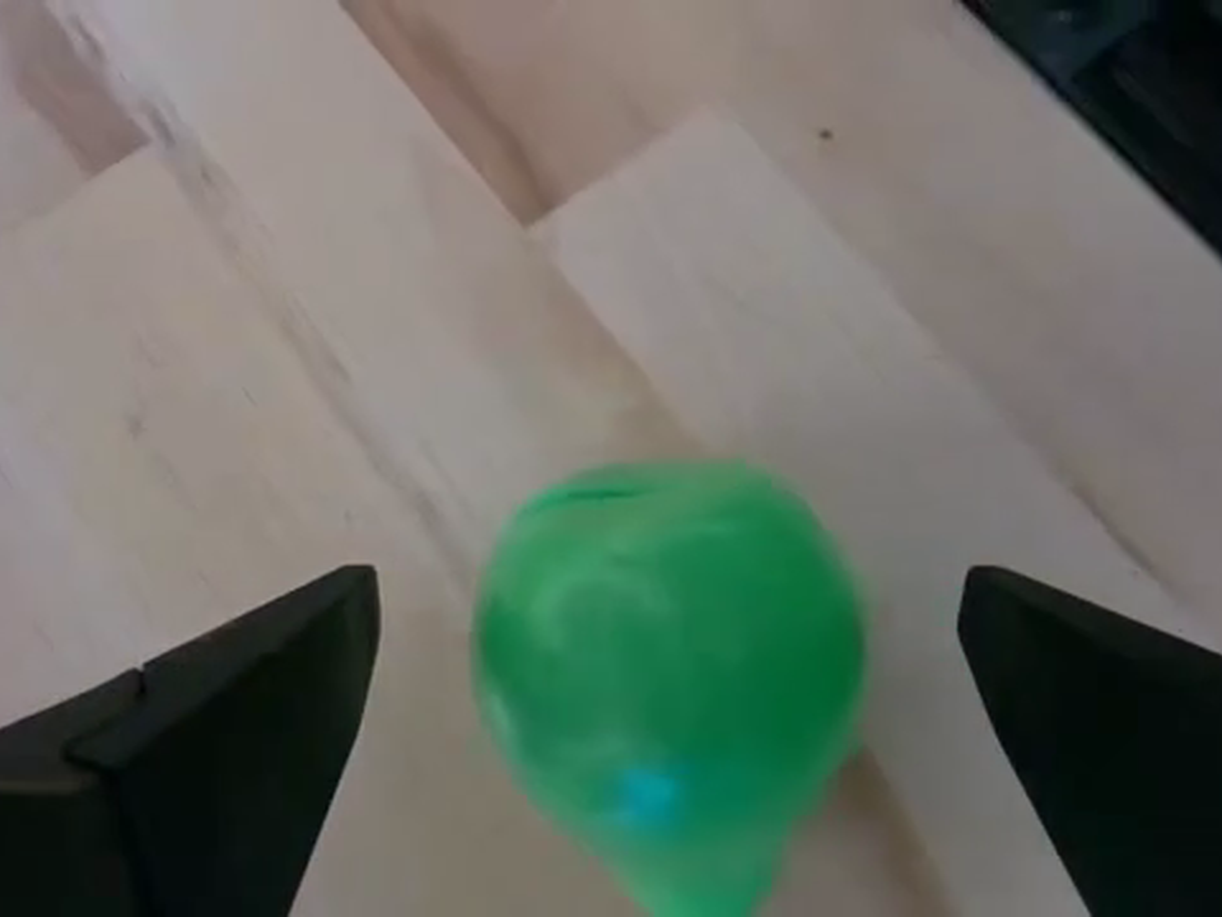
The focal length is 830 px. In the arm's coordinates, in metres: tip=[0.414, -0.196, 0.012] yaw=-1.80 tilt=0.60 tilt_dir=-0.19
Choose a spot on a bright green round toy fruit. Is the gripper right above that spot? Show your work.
Bright green round toy fruit: pixel (668, 668)
Going straight down, the gripper lands at: (690, 609)
Offset right in the picture ≈ -0.004 m
Offset up in the picture ≈ -0.007 m
Picture right, in the arm's axes = (cos(yaw), sin(yaw)) = (cos(-1.80), sin(-1.80)) = (-0.227, -0.974)
Picture up, in the arm's axes = (-sin(yaw), cos(yaw)) = (0.974, -0.227)
Move = offset right × picture right + offset up × picture up = -0.004 × (-0.227, -0.974) + (-0.007) × (0.974, -0.227) = (-0.006, 0.005) m
New position = tip + move = (0.414, -0.196) + (-0.006, 0.005) = (0.408, -0.191) m
Length of the move = √((-0.006)² + 0.005²) = 0.008 m
Lined up (within 0.02 m)? 0.008 < 0.02, so yes
